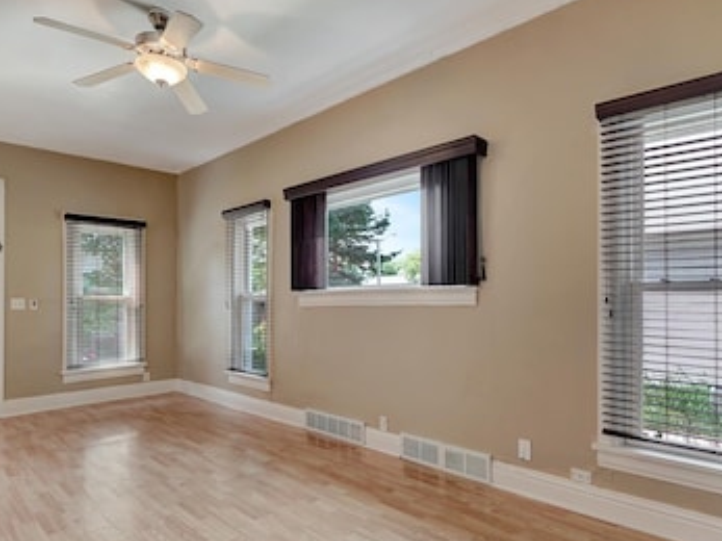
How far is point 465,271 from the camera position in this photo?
3.15 meters

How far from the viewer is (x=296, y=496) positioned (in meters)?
2.95

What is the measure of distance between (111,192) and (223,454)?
12.4 feet

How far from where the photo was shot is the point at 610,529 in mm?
2336

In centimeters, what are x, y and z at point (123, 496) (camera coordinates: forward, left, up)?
(305, 140, -136)

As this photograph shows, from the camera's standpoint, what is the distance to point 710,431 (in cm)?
215

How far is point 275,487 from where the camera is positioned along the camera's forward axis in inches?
122

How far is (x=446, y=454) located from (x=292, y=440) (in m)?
1.47

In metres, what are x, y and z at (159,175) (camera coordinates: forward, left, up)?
(6.54, 2.48, 1.16)

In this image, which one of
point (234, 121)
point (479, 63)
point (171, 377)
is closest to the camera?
point (479, 63)

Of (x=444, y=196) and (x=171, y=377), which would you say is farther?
(x=171, y=377)

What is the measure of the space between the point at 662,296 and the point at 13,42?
13.7 ft

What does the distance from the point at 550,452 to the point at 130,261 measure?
540cm

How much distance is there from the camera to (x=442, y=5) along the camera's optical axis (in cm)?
293

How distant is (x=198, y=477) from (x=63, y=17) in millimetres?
2919

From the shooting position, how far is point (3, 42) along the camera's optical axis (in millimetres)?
3479

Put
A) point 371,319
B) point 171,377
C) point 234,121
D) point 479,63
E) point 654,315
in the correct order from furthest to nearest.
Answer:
point 171,377 > point 234,121 > point 371,319 > point 479,63 > point 654,315

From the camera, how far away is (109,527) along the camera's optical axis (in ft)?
8.64

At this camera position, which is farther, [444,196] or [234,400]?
[234,400]

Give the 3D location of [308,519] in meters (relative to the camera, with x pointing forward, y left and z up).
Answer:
(2.64, 0.26, -1.34)

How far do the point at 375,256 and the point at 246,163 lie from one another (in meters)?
2.19

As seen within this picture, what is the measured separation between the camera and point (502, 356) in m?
2.96

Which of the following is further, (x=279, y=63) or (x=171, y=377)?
(x=171, y=377)
